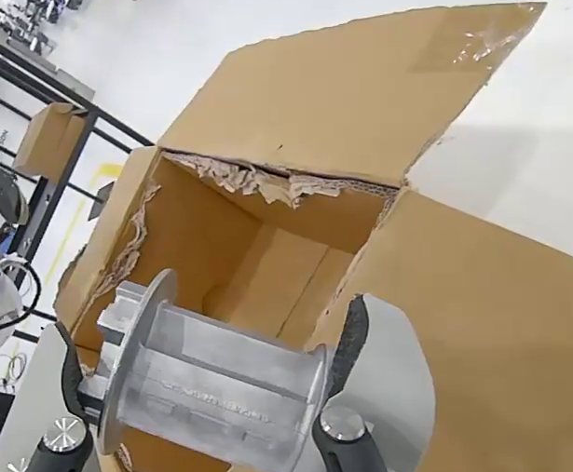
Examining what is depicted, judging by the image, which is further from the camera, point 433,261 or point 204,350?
point 433,261

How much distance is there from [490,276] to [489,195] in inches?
7.51

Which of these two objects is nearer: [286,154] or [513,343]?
[513,343]

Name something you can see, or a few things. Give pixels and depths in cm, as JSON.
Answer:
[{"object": "ribbed metal spool", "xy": [201, 387], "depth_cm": 9.8}]

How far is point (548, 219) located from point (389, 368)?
0.946 feet

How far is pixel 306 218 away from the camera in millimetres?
390

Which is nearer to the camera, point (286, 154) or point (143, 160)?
point (286, 154)

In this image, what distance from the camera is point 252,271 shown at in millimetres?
522

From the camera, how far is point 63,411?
3.18 inches

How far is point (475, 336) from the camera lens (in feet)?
0.641

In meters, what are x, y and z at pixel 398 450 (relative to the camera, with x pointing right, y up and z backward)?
(0.021, -0.042, -0.085)

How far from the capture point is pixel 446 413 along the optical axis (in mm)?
191

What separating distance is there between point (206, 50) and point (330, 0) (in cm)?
91.1

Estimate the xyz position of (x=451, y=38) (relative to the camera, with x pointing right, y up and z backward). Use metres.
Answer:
(0.083, 0.101, -0.262)

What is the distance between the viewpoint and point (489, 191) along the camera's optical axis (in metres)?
0.374

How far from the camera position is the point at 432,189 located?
411 mm

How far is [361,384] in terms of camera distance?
0.091m

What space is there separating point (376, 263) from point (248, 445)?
0.133 m
